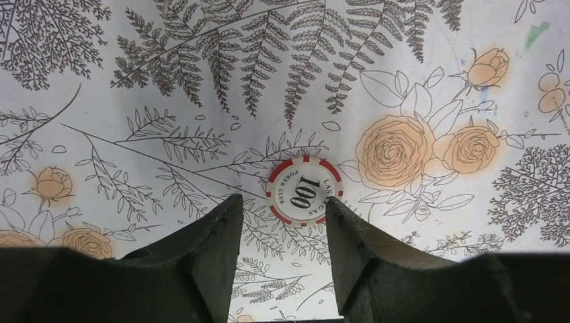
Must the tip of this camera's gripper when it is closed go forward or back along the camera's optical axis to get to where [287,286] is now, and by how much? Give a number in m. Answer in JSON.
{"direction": "forward", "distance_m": 0.027}

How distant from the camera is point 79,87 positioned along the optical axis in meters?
0.130

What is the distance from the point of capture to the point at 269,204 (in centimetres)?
15.5

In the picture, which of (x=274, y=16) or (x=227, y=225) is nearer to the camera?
(x=227, y=225)

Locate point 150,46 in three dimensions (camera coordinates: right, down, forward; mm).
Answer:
(-59, -52, 125)

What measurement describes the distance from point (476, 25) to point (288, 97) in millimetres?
89

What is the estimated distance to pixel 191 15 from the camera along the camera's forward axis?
0.121 meters

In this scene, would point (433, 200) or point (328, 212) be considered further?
point (433, 200)

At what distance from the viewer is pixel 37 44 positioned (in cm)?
12.3

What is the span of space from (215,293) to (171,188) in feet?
0.266

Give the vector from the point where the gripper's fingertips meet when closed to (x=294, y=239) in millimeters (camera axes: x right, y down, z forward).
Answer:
(7, 24, 15)

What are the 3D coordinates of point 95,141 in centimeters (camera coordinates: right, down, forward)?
(-9.3, -1.1, 13.9)

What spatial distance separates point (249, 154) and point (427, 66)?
94 mm

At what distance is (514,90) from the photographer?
0.138 m

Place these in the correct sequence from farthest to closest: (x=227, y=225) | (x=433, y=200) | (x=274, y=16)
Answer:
(x=433, y=200)
(x=274, y=16)
(x=227, y=225)

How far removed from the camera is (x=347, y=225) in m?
0.102

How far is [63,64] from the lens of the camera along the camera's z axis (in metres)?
0.126

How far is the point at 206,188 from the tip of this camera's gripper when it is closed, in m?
0.040

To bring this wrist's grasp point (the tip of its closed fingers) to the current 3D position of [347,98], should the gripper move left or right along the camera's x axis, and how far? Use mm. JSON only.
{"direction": "right", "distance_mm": 31}

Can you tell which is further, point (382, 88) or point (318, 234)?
point (318, 234)

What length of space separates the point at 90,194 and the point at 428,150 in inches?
6.95

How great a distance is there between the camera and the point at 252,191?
15.2 centimetres

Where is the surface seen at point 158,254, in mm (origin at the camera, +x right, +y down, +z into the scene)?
(-32, 23, 73)

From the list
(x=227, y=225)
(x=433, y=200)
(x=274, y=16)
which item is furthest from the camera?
(x=433, y=200)

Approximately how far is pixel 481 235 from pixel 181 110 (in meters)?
0.181

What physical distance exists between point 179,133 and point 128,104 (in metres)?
0.026

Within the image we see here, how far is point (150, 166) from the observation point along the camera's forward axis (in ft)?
0.475
